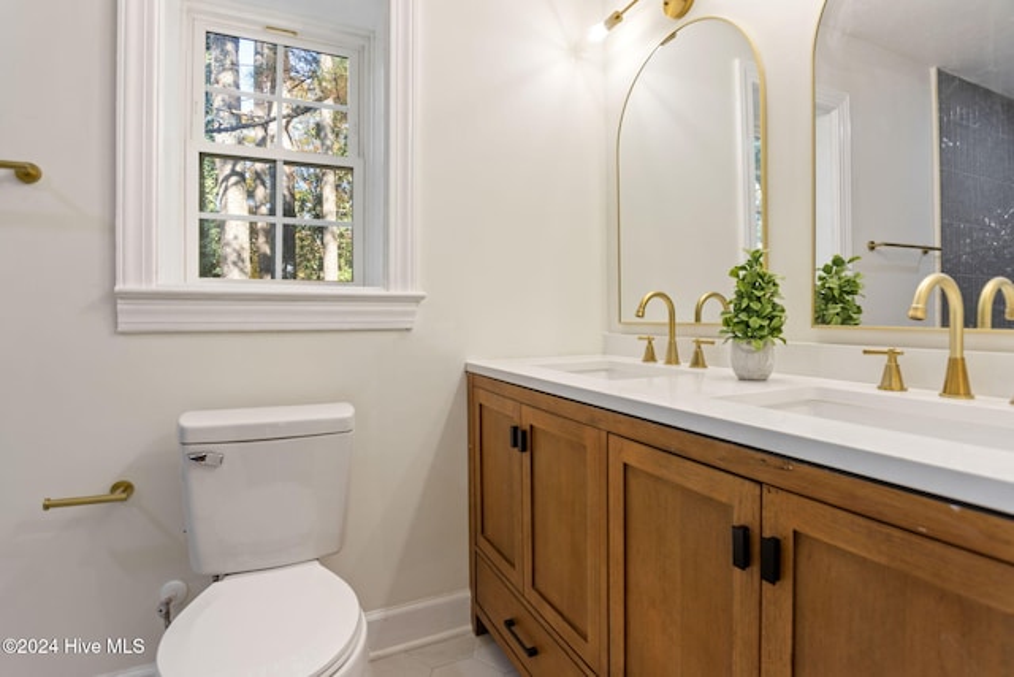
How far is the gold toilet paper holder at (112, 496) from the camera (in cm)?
135.5
